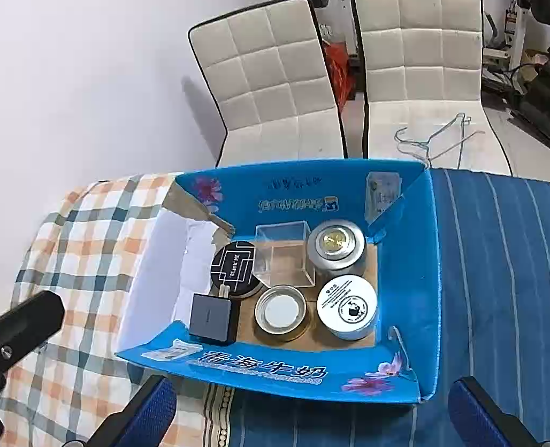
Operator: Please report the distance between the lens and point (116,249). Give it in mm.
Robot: Point (116,249) sits about 573mm away.
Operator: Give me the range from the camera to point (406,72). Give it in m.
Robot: It's roughly 0.931m from the lens.
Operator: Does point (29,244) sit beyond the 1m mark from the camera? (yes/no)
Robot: No.
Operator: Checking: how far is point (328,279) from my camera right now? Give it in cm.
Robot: 38.3cm from the camera.
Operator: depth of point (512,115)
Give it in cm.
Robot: I'd estimate 139.1cm.
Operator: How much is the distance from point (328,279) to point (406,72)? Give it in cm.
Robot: Estimated: 86.3cm.
